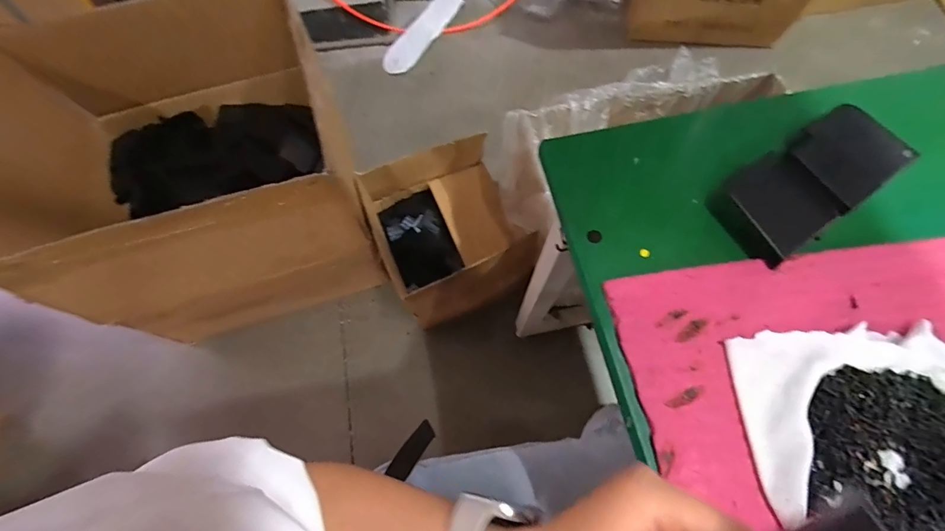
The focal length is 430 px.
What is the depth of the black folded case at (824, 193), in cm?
33.9
